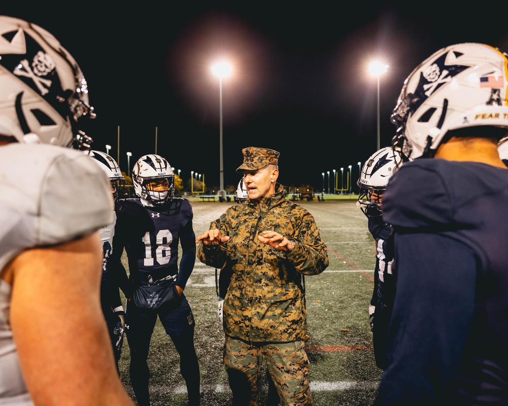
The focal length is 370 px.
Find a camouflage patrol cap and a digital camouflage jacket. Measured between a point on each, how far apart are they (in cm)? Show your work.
Camouflage patrol cap: pixel (257, 158), depth ~ 182.2 cm
Digital camouflage jacket: pixel (266, 269), depth ~ 162.6 cm
Offset in the image plane ~ 51.8 cm
Depth offset = 182.2 - 162.6 = 19.6 cm
Straight-line distance = sqrt(offset in the image plane**2 + depth offset**2) = sqrt(51.8**2 + 19.6**2) = 55.4 cm
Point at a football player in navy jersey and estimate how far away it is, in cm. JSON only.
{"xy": [382, 242], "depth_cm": 186.0}
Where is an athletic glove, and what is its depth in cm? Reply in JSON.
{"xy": [120, 329], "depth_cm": 177.9}
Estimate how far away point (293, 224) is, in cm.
171.6
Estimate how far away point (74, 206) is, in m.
0.657
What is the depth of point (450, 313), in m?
0.737
